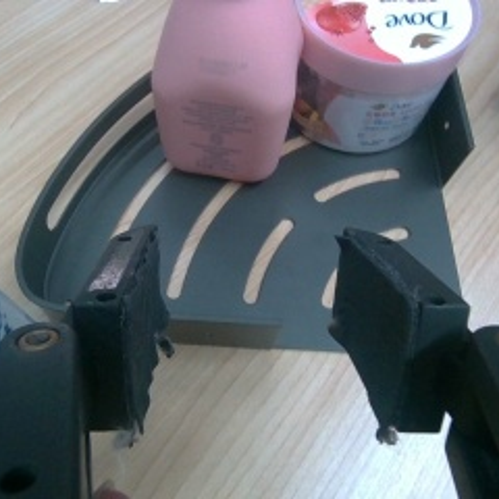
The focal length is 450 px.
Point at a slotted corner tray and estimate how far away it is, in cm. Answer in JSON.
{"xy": [391, 223], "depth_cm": 25.7}
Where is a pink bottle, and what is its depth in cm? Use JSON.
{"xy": [225, 88], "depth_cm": 20.0}
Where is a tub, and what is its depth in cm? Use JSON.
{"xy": [379, 67], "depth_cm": 21.9}
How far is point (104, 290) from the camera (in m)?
0.082
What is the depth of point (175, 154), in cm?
25.1
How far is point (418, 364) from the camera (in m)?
0.079
